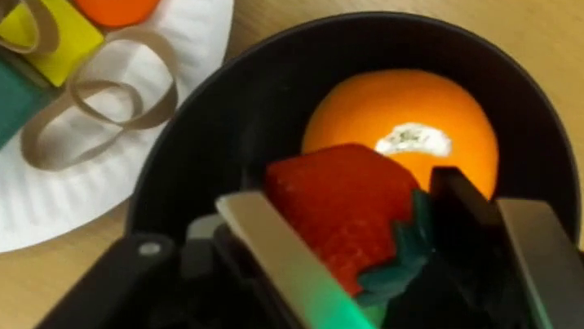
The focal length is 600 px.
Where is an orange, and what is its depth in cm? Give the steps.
Location: (391, 107)
Edges: (323, 99), (498, 152)
Span in the image = √((498 - 323)² + (152 - 99)²) = 183 px
Physical span ≈ 6.6 cm
Distance from the camera = focal length × physical span / span in the image = 600 × 6.6 / 183 = 21.6 cm
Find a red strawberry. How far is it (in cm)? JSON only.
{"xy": [334, 200], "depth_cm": 14.2}
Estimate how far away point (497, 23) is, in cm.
27.3
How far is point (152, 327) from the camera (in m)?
0.108
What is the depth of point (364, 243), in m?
0.134
